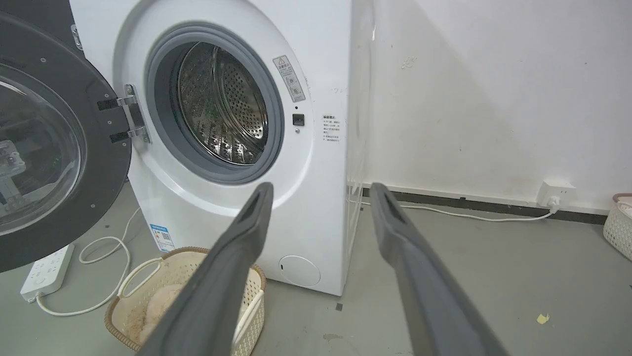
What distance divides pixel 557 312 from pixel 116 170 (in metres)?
1.136

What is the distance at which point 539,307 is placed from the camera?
598 mm

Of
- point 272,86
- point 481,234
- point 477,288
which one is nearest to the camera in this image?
point 272,86

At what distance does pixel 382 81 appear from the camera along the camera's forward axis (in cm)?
85.8

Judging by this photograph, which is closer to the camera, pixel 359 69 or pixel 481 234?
pixel 359 69

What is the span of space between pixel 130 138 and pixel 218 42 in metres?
0.331

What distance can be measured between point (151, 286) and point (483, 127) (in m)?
1.098

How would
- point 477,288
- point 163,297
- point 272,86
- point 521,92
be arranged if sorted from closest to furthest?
point 272,86
point 163,297
point 477,288
point 521,92

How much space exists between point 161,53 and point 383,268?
78.6 centimetres

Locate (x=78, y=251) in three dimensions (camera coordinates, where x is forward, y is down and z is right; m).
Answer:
(0.839, 0.278, -0.855)

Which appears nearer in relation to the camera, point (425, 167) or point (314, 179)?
point (314, 179)

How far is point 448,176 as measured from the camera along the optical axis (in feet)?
3.089

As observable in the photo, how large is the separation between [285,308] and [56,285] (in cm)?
70.8

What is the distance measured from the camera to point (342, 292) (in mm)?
668

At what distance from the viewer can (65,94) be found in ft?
1.454

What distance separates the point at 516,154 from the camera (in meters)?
0.840

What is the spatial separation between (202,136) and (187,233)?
0.283 m

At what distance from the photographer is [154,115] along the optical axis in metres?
0.556

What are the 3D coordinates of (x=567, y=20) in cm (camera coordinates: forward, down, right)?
(64.0, -43.8, 71.6)

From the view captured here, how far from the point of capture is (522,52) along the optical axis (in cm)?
70.8

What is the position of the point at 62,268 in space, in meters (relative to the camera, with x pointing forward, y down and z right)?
(0.742, 0.304, -0.817)

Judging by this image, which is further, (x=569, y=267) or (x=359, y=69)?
(x=569, y=267)

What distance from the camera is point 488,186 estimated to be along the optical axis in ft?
3.009
